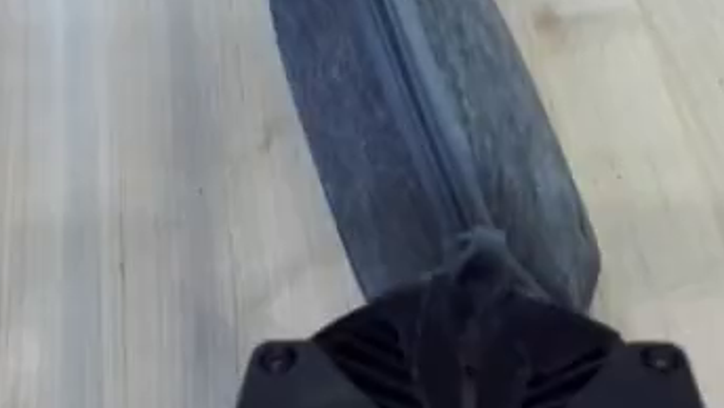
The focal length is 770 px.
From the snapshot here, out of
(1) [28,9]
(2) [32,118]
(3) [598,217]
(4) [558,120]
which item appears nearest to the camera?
(3) [598,217]

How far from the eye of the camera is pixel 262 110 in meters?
0.336

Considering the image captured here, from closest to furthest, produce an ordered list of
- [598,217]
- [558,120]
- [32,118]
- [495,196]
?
[495,196] → [598,217] → [558,120] → [32,118]

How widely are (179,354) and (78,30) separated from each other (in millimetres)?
167

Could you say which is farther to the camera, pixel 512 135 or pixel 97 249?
pixel 97 249

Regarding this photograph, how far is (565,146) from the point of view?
0.992 feet

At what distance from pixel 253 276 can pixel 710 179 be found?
0.180 metres

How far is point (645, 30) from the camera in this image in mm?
318

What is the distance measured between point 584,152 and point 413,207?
0.341ft

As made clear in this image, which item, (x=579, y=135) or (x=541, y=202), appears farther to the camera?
(x=579, y=135)

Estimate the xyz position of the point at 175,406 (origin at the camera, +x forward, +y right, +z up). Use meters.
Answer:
(0.287, -0.067, -0.074)

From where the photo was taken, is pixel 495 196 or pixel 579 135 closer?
pixel 495 196

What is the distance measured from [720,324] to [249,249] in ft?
0.590

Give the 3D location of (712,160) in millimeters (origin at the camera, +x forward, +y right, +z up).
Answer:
(287, 137, 17)

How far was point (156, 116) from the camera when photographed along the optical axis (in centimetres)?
34.5

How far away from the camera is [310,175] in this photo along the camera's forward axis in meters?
0.319

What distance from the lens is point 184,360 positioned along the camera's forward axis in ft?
0.965

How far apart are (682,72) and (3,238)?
0.285 meters

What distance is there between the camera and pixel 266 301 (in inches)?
11.73

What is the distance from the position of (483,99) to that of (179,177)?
5.93 inches

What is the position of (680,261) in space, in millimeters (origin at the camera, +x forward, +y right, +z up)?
(272, 118, -21)

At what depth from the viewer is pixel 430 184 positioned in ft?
0.732

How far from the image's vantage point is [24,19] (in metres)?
0.383
